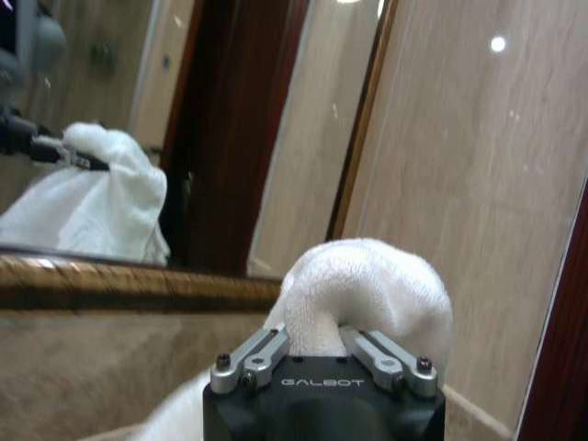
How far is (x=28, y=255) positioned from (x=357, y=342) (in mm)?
323

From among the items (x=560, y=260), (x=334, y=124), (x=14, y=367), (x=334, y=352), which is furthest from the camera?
(x=334, y=124)

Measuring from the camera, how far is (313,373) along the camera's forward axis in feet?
0.414

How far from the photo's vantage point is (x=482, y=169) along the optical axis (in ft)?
1.928

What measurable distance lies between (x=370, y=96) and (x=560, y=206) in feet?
1.204

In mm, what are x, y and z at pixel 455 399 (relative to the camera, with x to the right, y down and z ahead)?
(286, 244, 545)

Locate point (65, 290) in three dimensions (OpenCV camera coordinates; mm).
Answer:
(-240, 54, 306)

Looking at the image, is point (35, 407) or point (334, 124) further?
point (334, 124)

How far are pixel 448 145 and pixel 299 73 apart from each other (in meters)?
0.487

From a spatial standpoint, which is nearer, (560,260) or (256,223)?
(560,260)

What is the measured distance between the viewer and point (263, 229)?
3.009 feet

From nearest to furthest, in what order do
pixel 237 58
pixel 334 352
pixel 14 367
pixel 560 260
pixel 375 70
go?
pixel 334 352 < pixel 14 367 < pixel 560 260 < pixel 375 70 < pixel 237 58

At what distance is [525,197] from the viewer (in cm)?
53.9

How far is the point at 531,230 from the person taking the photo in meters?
0.526

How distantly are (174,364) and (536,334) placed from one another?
0.577 m

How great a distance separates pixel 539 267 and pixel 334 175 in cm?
45.3

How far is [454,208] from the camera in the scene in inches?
24.01

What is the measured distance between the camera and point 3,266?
26.8cm

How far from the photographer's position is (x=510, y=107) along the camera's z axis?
1.884 ft

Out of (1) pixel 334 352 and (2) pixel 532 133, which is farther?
(2) pixel 532 133

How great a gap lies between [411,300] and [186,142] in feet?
4.603

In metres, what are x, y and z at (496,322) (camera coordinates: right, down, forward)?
(0.355, 0.137, 0.535)

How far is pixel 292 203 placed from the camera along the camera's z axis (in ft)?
2.828
